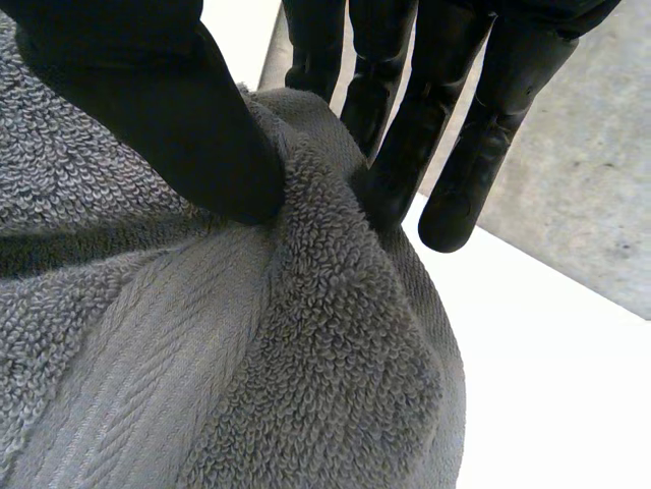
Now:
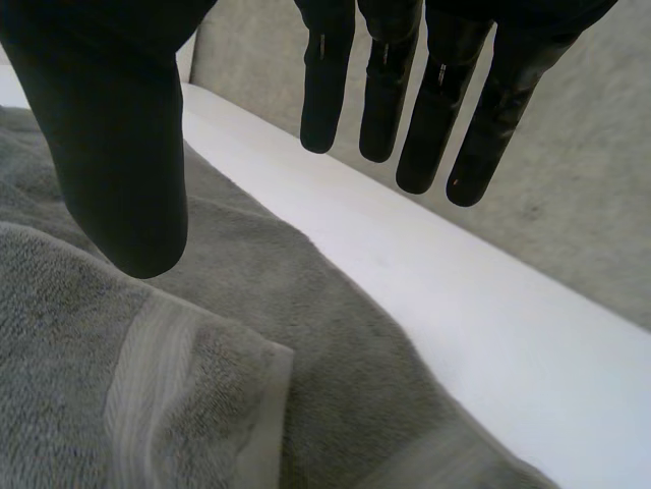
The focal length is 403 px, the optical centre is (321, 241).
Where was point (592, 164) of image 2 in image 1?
out of view
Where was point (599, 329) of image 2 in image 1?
out of view
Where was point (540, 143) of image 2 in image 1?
[635, 179]
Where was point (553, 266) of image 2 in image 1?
[647, 307]
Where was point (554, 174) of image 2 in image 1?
out of view
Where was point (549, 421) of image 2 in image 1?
out of view
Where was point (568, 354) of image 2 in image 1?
out of view
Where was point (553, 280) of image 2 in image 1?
[648, 322]
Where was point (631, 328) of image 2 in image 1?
out of view
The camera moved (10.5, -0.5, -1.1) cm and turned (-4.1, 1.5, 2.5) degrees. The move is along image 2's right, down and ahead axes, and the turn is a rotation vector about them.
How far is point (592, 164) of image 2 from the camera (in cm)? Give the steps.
Same point in image 1: out of view, so can't triangulate
Estimated depth ≈ 53.2 cm
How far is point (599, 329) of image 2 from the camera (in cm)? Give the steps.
Same point in image 1: out of view, so can't triangulate
Estimated depth ≈ 51.0 cm
